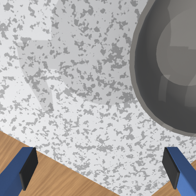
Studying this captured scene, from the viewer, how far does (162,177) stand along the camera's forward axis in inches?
7.46

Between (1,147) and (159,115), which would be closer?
(159,115)

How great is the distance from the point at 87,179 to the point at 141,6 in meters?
0.18

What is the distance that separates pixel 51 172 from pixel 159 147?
0.12 meters

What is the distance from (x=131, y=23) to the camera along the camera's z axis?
0.426ft

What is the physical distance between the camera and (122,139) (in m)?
0.17

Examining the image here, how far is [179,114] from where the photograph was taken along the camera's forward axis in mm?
131

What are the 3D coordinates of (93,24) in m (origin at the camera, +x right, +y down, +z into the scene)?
(-0.003, -0.056, 0.131)

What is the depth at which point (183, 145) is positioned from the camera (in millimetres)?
172

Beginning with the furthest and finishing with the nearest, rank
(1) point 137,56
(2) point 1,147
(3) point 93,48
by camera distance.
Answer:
(2) point 1,147, (3) point 93,48, (1) point 137,56

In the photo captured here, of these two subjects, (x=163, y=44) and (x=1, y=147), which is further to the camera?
(x=1, y=147)

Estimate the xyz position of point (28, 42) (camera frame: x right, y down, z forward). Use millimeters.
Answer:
(-55, -44, 139)

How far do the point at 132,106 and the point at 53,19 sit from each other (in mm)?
97

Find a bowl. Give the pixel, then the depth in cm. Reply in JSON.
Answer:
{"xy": [187, 65], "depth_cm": 13.6}

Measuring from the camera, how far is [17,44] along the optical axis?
0.458 feet

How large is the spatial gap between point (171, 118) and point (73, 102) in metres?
0.08

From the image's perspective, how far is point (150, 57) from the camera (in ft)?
0.43

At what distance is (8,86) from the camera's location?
154 millimetres
